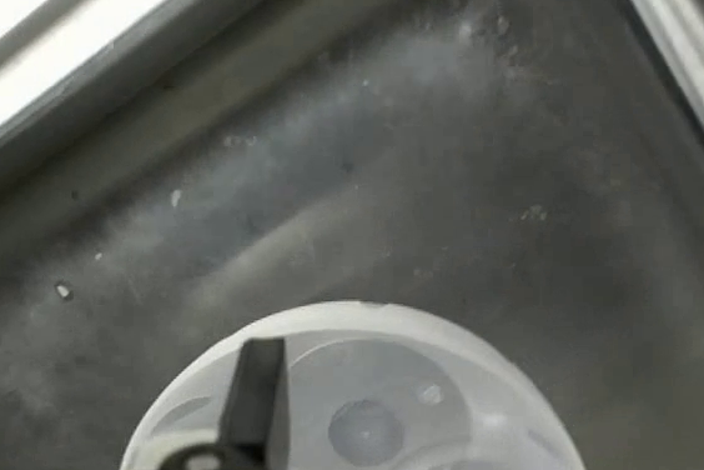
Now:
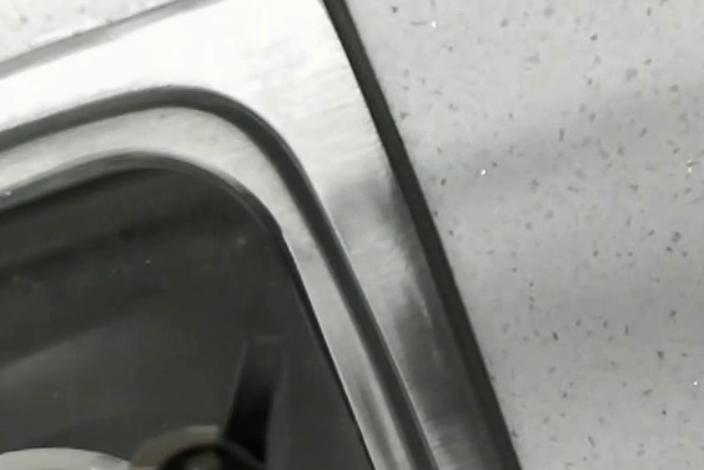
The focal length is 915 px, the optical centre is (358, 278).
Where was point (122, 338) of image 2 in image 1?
[353, 180]
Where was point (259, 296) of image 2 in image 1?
[498, 92]
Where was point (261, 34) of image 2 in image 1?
out of view
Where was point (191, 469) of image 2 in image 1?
on the gripper
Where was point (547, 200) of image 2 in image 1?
out of view
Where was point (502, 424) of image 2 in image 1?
out of view
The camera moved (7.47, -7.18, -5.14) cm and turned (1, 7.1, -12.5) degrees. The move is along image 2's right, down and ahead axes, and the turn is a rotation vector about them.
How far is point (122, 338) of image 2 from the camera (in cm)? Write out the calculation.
In image 1: (353, 180)
Lens distortion: small
With the camera's turn undone = (353, 180) rotated by (-1, -7.1, 12.5) degrees = (260, 184)
Shift in y = 184 - 338 = -154 px
Pixels from centre = 184 - 278 = -94 px
Depth = (focal length * move down - pixels from centre * move ahead) / shift = (915 * (-7.18) - (-94) * (-5.14)) / (-154) = (-6569.7 - 483.16) / (-154) = -7052.86 / (-154) = 45.8 cm
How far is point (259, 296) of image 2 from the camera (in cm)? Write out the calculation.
In image 1: (498, 92)
Lens distortion: small
With the camera's turn undone = (498, 92) rotated by (-1, -7.1, 12.5) degrees = (419, 133)
Shift in y = 133 - 296 = -163 px
Pixels from centre = 133 - 278 = -145 px
Depth = (focal length * move down - pixels from centre * move ahead) / shift = (915 * (-7.18) - (-145) * (-5.14)) / (-163) = (-6569.7 - 745.3) / (-163) = -7315 / (-163) = 44.9 cm
